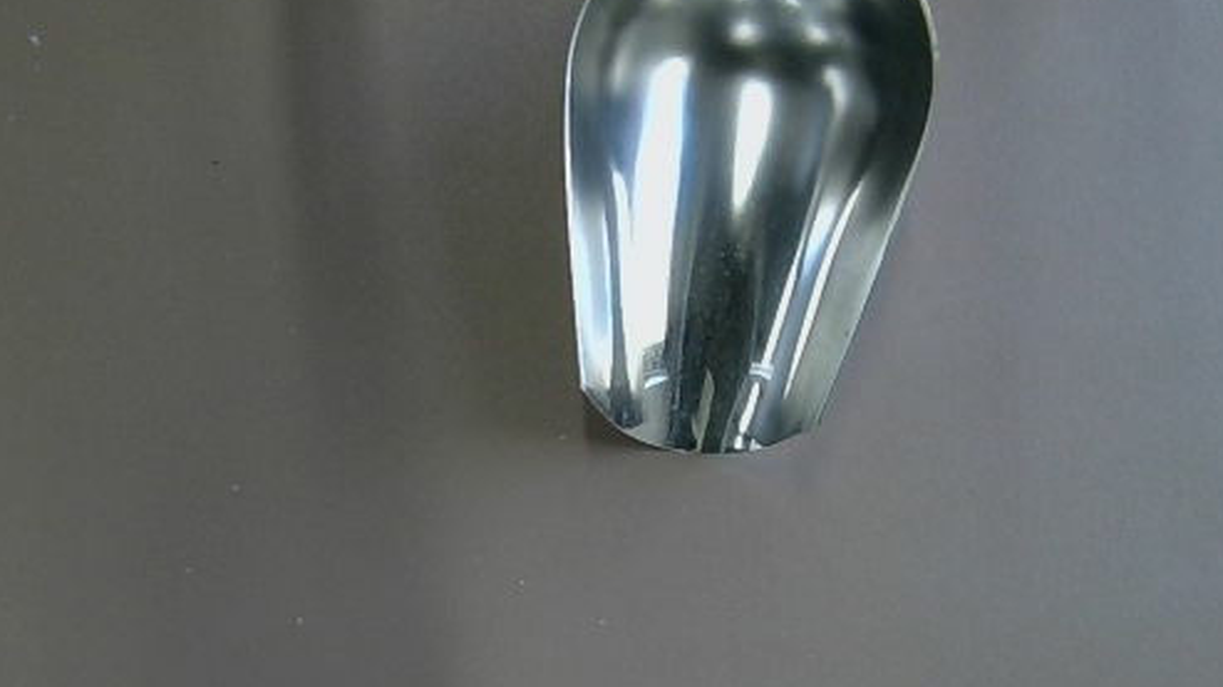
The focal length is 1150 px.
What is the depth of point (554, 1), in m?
0.342
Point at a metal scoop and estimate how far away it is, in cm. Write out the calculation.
Location: (750, 70)
Opposite edges: (569, 178), (909, 178)
Size in the image = 909 - 569 = 340 px
Physical size: about 9.2 cm
Depth = focal length * physical size / size in the image = 1150 * 9.2 / 340 = 31.1 cm
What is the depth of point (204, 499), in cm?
34.3
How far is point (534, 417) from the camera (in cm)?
34.3
